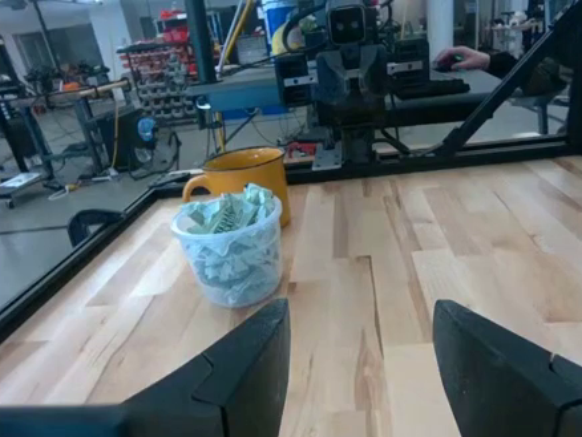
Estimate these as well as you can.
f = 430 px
**Question:** How far ahead of your fingertips is the orange mug, counting only the way the gripper faces? No need to be exact.
**Answer:** 421 millimeters.

**Question:** Tell me the sideways offset of the orange mug relative to the end effector. No need to be exact.
**Answer:** 121 millimeters to the left.

